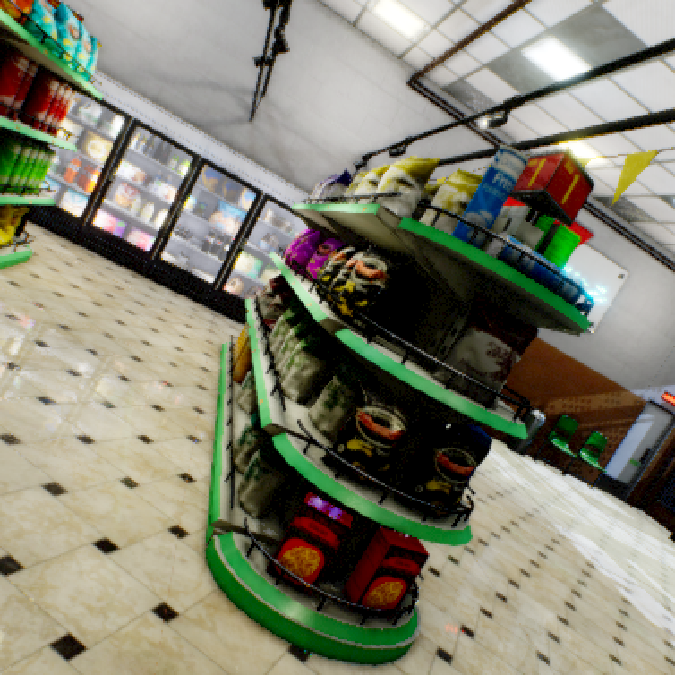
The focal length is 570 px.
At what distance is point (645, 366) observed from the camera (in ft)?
39.0

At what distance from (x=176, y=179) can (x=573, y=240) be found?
7641mm

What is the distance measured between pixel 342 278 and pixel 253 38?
7.60 m

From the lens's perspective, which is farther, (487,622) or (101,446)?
(487,622)

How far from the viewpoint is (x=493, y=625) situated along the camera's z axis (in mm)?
3643

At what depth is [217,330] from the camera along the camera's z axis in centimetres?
802

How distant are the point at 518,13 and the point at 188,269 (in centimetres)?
599

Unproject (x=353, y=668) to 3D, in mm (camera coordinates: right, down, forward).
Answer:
(78, 1544, 2557)

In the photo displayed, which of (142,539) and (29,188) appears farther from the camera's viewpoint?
(29,188)

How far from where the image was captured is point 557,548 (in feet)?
20.3

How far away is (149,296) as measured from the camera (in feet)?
25.9

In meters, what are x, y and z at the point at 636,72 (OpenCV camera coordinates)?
(3.33, -2.91, 6.41)

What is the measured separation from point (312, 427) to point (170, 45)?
8157mm

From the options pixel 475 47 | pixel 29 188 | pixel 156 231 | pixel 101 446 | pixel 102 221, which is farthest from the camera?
pixel 156 231

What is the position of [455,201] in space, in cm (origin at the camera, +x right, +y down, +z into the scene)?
(61, -69, 297)

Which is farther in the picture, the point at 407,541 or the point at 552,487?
the point at 552,487

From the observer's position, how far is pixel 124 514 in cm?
285

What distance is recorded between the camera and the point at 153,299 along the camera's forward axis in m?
7.79

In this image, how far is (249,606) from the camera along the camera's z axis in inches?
101

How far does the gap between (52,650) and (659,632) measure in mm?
5513

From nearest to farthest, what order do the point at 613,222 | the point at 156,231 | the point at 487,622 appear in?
the point at 487,622, the point at 156,231, the point at 613,222

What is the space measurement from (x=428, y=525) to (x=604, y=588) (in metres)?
4.24

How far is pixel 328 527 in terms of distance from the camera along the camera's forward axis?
2.64 meters
